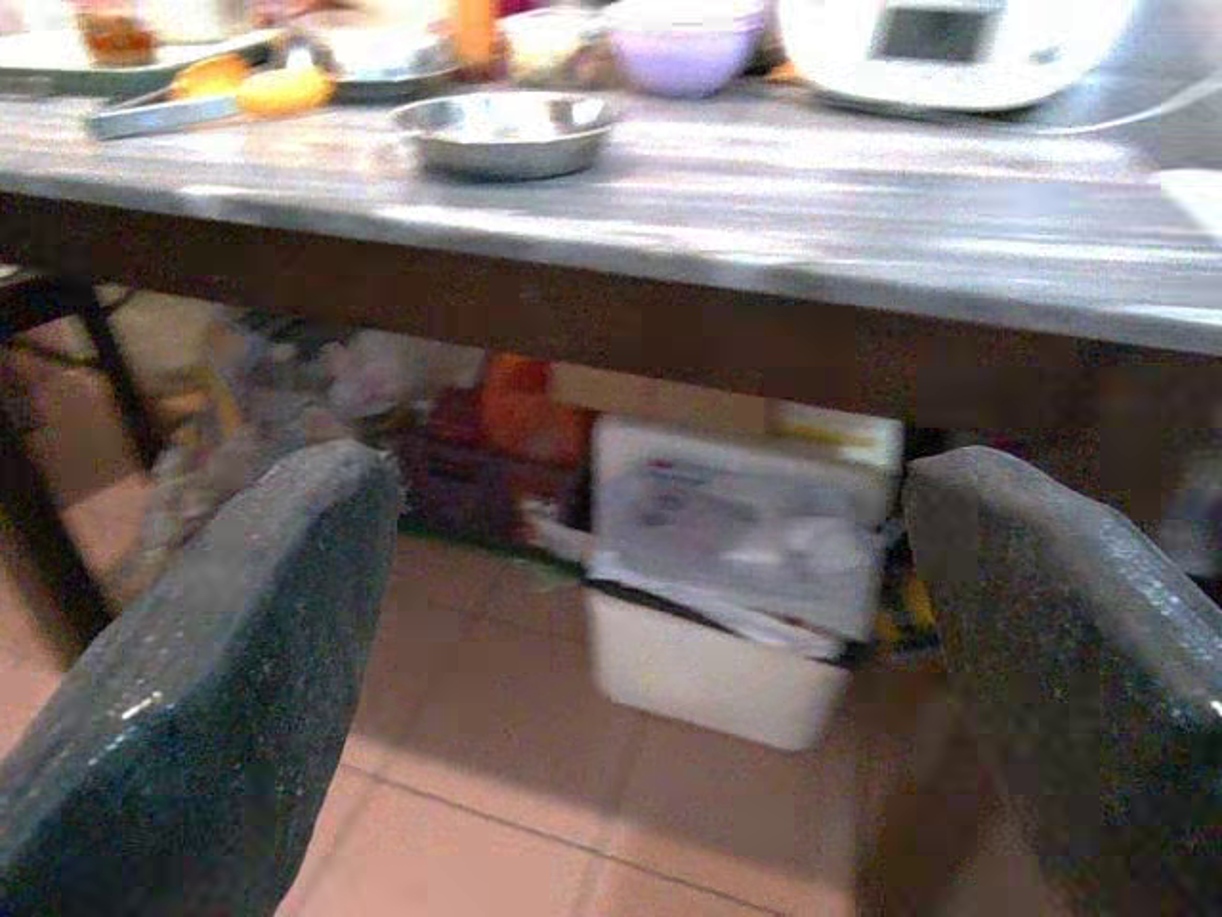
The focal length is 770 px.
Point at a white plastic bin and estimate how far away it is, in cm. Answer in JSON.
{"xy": [663, 663], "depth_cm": 92.0}
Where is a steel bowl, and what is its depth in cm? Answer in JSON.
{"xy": [472, 148], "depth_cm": 47.6}
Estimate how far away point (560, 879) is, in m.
0.835
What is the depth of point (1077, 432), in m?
0.414
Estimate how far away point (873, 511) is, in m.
0.954
